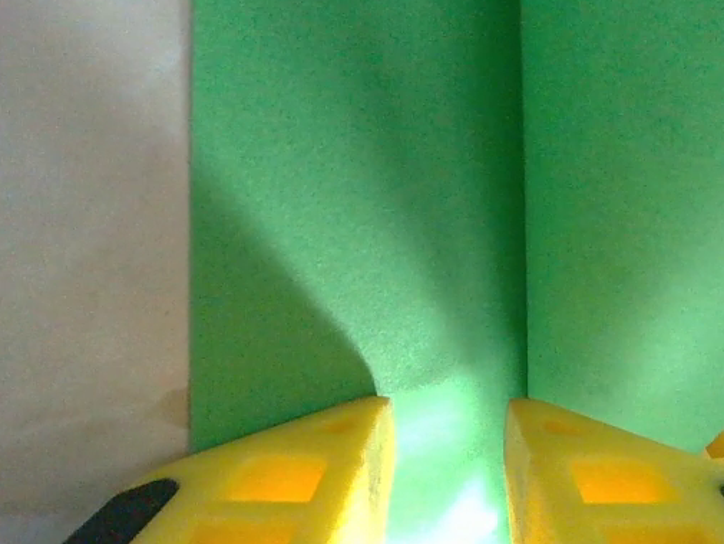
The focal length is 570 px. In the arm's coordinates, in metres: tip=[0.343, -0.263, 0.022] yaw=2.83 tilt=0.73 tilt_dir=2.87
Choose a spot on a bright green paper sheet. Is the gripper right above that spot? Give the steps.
Bright green paper sheet: pixel (688, 167)
Going straight down, the gripper lands at: (437, 416)
Offset right in the picture ≈ 0.023 m
Offset up in the picture ≈ 0.045 m
Picture right, in the arm's axes = (cos(yaw), sin(yaw)) = (cos(2.83), sin(2.83)) = (-0.952, 0.307)
Picture up, in the arm's axes = (-sin(yaw), cos(yaw)) = (-0.307, -0.952)
Move = offset right × picture right + offset up × picture up = 0.023 × (-0.952, 0.307) + 0.045 × (-0.307, -0.952) = (-0.036, -0.036) m
Goal = tip + move = (0.343, -0.263) + (-0.036, -0.036) = (0.307, -0.299) m
Length of the move = √((-0.036)² + (-0.036)²) = 0.051 m
Lined up (within 0.02 m)? 0.051 ≥ 0.02, so no
